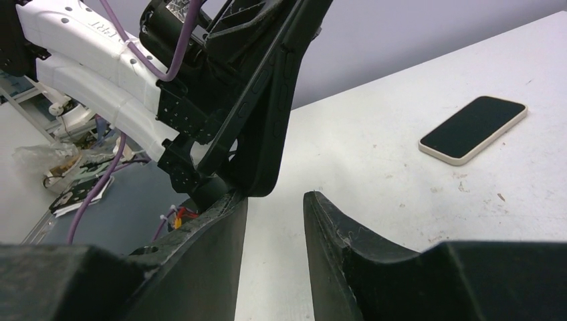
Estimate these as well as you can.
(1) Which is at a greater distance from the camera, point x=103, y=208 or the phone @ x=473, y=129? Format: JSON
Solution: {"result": "point x=103, y=208"}
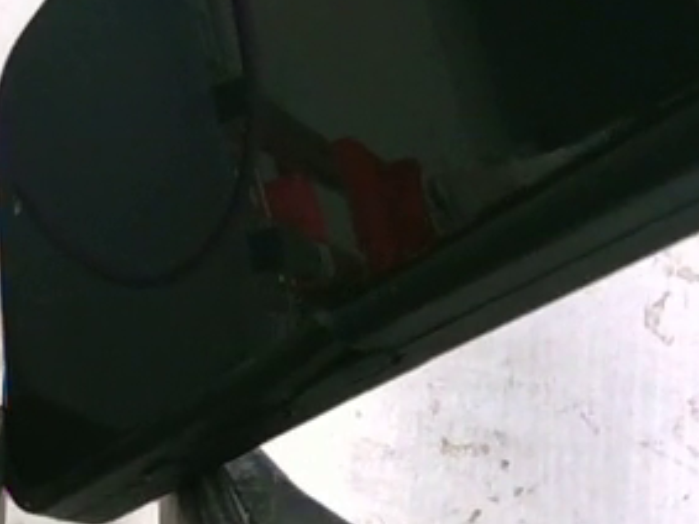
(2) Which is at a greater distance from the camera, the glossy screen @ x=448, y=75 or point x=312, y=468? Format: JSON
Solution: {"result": "point x=312, y=468"}
